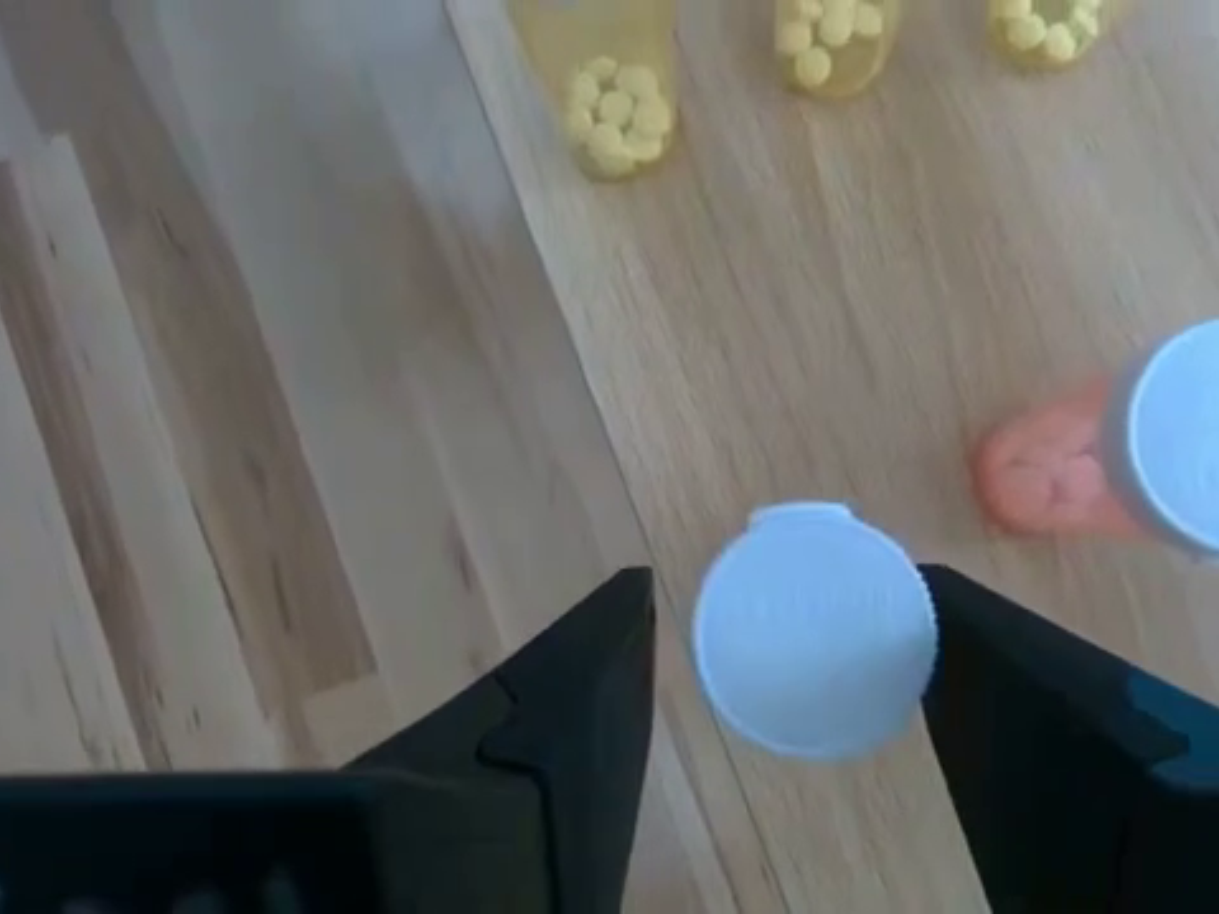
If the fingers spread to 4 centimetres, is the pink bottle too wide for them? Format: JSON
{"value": false}
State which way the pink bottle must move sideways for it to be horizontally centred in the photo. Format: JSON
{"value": "left"}
